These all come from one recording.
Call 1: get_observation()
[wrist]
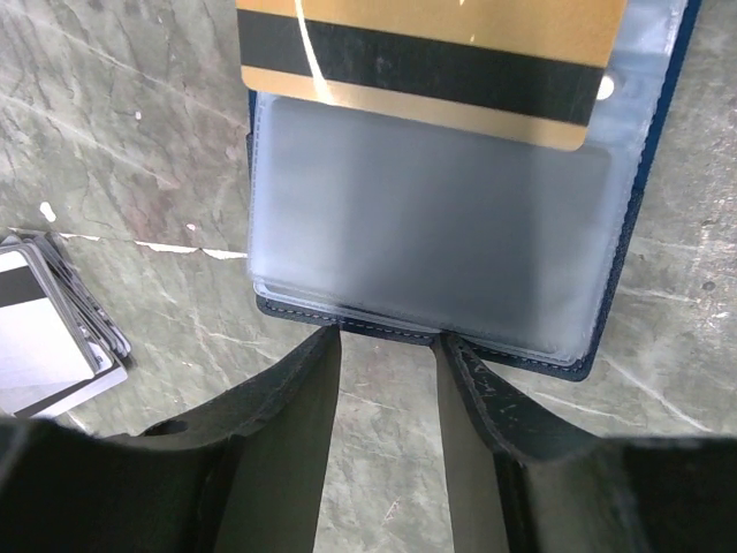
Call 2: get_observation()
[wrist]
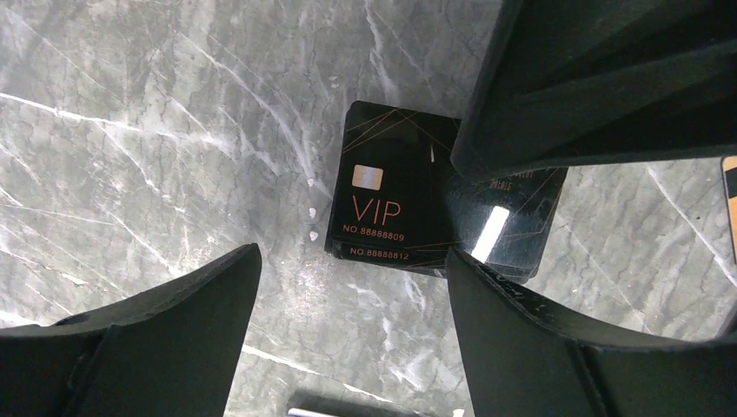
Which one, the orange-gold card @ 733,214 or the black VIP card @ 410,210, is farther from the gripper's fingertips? the orange-gold card
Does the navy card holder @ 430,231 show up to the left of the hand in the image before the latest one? no
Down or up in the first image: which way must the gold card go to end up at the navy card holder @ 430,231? down
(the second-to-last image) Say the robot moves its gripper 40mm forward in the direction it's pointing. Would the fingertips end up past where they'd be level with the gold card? yes
